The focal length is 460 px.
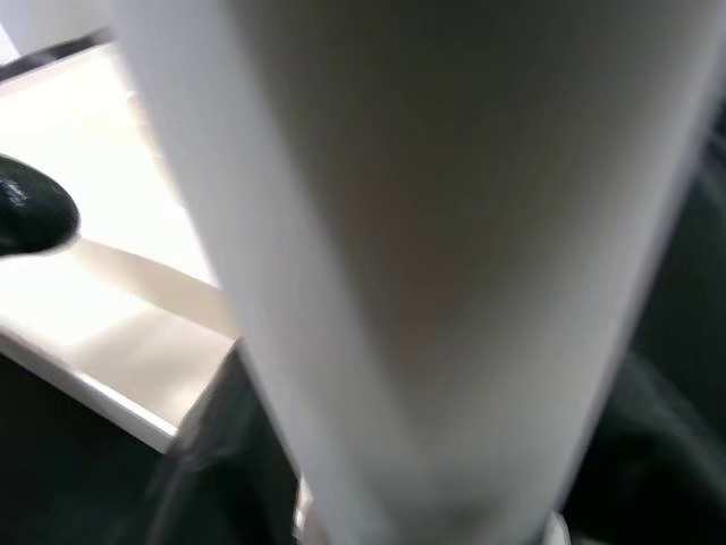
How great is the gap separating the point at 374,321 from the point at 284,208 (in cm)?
1.6

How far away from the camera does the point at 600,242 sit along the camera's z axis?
0.143ft

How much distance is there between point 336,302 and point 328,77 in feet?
0.07

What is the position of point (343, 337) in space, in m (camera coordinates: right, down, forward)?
(-0.002, 0.008, 0.051)

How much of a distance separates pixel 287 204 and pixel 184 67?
0.01 metres

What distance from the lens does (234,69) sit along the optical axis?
0.116 feet

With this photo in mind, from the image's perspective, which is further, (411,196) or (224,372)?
(224,372)

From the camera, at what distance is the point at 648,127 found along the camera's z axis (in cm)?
3.9

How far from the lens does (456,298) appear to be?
0.153 ft

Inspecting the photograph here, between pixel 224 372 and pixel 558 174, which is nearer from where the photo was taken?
pixel 558 174

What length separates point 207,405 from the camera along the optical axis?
6.3 centimetres

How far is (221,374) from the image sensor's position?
0.07 m

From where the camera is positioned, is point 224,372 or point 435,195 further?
point 224,372

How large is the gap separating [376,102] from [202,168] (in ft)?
0.06

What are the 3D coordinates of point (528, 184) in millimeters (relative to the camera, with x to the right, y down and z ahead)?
(14, -7, 38)

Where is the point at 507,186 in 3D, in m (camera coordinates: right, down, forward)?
(0.012, -0.007, 0.039)

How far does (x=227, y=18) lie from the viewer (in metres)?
0.03

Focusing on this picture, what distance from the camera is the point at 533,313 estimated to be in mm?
49

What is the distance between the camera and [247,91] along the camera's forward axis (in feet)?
0.12

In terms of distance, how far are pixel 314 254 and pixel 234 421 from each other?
0.098ft
